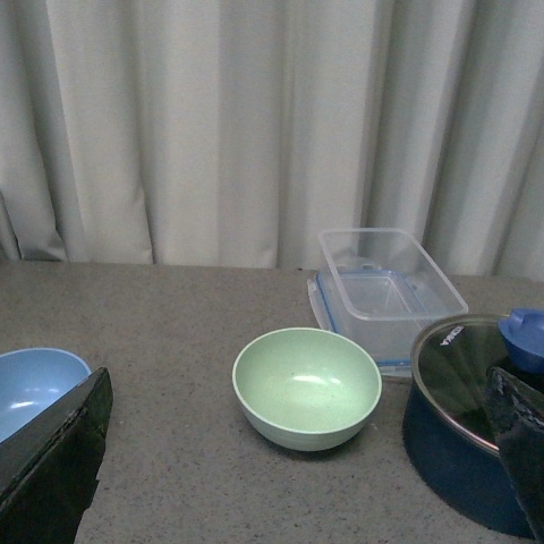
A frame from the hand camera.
gripper lateral delta to the green bowl at (308, 385) - right by 5 cm
the green bowl at (308, 385) distance from lens - 47 cm
Fingers up or down in cam image for the green bowl at (308, 385) - down
